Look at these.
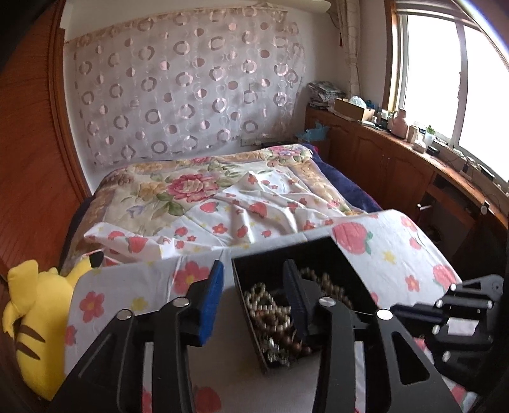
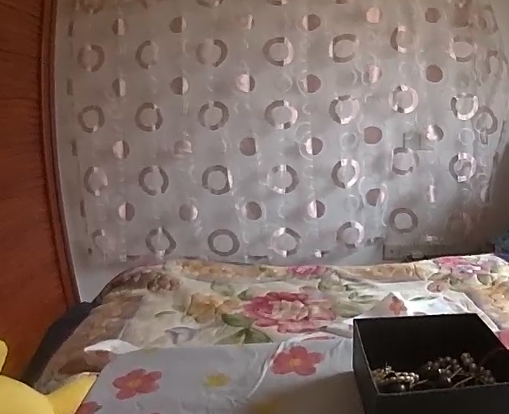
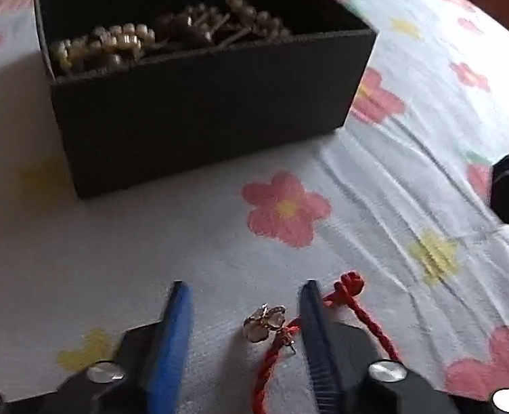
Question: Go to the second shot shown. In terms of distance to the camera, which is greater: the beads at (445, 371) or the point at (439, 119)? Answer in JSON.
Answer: {"result": "point at (439, 119)"}

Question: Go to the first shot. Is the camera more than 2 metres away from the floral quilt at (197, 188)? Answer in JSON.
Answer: {"result": false}

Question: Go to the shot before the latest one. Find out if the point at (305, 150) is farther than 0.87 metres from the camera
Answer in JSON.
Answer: {"result": true}

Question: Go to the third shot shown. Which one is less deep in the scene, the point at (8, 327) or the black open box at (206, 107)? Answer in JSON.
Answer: {"result": "point at (8, 327)"}

